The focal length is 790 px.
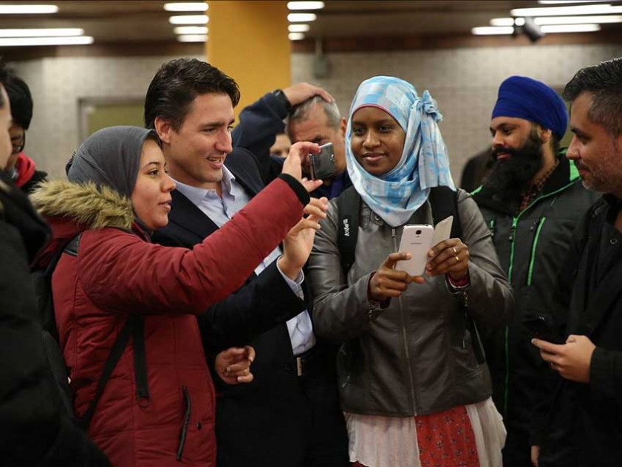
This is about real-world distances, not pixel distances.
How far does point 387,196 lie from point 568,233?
105 cm

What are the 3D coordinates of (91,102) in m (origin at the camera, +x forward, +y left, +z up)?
(11.60, 3.21, 1.92)

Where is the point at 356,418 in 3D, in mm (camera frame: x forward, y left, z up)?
(2916, -167, -682)

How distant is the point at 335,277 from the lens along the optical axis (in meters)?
2.95

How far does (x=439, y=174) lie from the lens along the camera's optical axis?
2979 millimetres

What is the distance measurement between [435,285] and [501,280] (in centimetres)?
26

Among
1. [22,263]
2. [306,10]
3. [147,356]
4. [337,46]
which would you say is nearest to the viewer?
[22,263]

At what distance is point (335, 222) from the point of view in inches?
119

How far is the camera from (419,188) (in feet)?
9.90

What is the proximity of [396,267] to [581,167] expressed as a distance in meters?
0.71

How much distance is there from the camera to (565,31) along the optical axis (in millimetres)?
11242

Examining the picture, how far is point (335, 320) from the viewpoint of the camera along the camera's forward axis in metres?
2.79

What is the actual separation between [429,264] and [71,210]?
47.0 inches

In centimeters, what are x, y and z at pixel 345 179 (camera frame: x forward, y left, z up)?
(377, -16, 26)

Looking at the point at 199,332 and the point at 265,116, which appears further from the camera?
the point at 265,116

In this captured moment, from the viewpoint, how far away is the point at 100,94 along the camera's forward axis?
37.8 feet

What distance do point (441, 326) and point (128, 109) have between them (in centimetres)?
963

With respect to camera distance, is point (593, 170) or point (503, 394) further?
point (503, 394)

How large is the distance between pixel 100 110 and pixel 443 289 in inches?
381

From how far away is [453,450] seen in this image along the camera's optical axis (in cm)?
280

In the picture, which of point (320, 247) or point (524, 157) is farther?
point (524, 157)

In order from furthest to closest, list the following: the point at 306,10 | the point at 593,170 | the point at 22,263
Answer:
the point at 306,10
the point at 593,170
the point at 22,263

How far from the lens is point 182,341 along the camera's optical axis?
2301 millimetres
